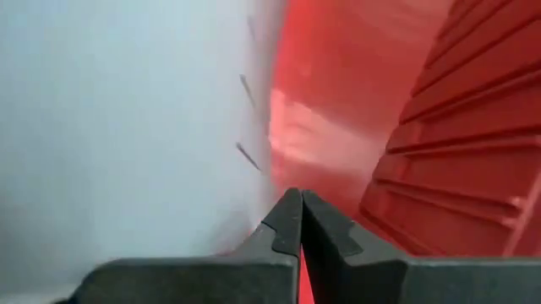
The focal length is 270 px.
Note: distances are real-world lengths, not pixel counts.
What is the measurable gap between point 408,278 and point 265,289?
0.063 feet

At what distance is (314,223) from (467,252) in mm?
99

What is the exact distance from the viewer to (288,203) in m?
0.090

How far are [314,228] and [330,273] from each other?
0.016 metres

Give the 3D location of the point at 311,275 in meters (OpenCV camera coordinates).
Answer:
(0.012, 0.039, 0.087)

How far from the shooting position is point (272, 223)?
0.246 ft

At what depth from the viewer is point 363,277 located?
0.049 metres

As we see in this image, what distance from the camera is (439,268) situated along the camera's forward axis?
3.5cm

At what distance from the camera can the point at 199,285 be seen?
36mm

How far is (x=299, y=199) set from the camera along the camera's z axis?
0.094m

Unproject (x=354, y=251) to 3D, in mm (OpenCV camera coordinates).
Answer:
(18, 22, 61)

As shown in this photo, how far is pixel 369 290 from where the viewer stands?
0.047 meters

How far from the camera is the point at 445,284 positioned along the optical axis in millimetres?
36
